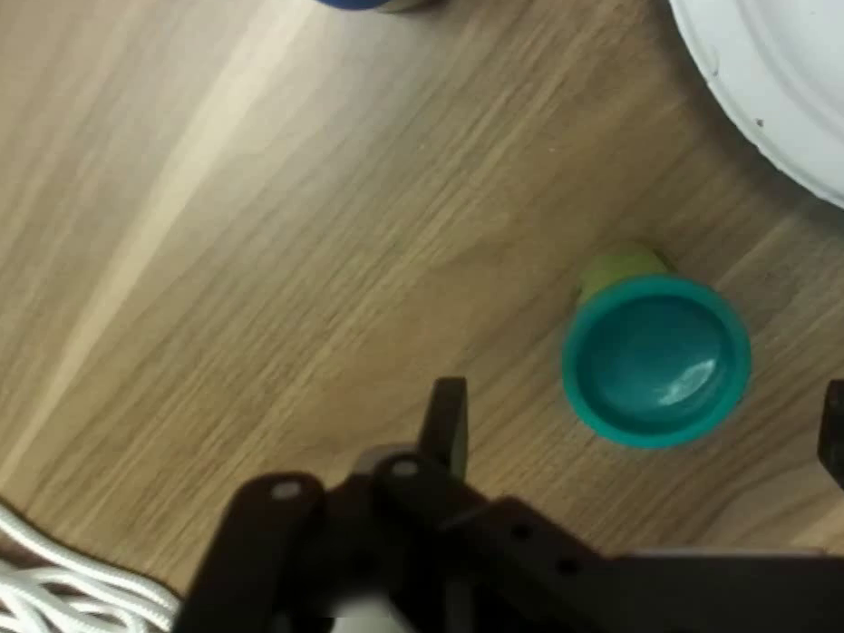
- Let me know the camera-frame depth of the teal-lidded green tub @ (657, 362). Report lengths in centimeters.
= 18.3
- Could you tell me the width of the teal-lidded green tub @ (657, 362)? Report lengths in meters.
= 0.052
